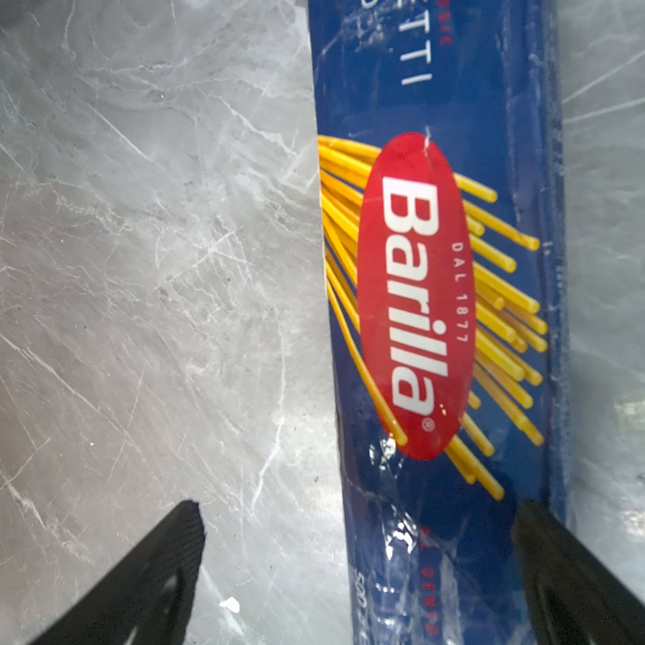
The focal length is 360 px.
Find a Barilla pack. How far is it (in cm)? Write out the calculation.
Location: (434, 74)
Endpoints: (331, 326), (564, 312)
Size in the image = sqrt((564 - 331)^2 + (326 - 312)^2) = 233 px
Physical size: about 6.6 cm
Distance from the camera = focal length * physical size / size in the image = 360 * 6.6 / 233 = 10.2 cm
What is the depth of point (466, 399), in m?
0.096
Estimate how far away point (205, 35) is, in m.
0.179
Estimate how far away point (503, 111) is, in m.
0.096
